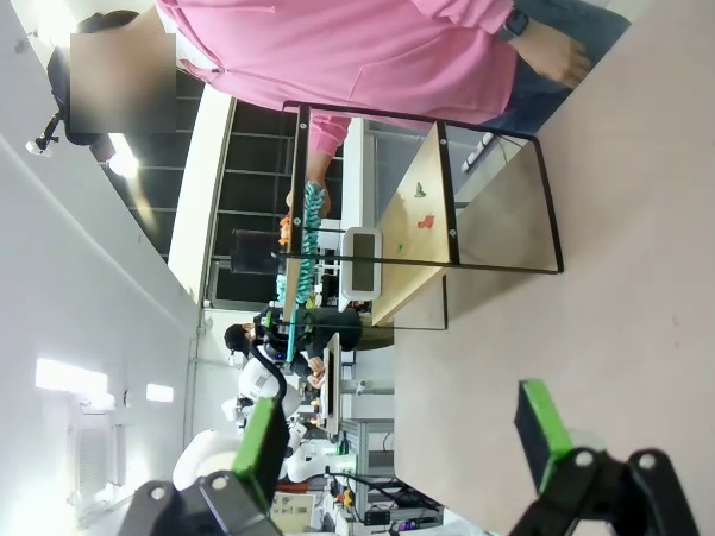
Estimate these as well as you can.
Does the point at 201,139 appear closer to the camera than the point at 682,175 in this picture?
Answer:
Nope.
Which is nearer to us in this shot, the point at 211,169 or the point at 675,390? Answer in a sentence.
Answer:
Between the point at 211,169 and the point at 675,390, the one closer to the camera is the point at 675,390.
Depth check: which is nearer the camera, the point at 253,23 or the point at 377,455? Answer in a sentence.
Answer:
Of the point at 253,23 and the point at 377,455, the lower depth value goes to the point at 253,23.
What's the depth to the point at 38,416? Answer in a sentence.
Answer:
In camera coordinates, the point at 38,416 has a depth of 2.11 m.
